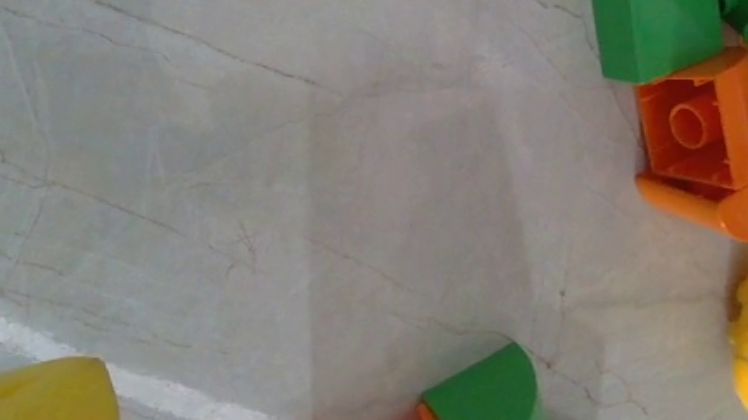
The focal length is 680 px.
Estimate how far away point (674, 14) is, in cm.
18.0
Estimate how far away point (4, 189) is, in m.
0.129
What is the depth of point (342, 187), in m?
0.162
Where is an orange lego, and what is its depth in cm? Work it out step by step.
Location: (697, 114)
Edges: (691, 68), (711, 184)
Apparent size = √((711 − 691)² + (184 − 68)²) = 118 px
Physical size ≈ 3.2 cm
Depth = focal length × physical size / apparent size = 680 × 3.2 / 118 = 18.4 cm
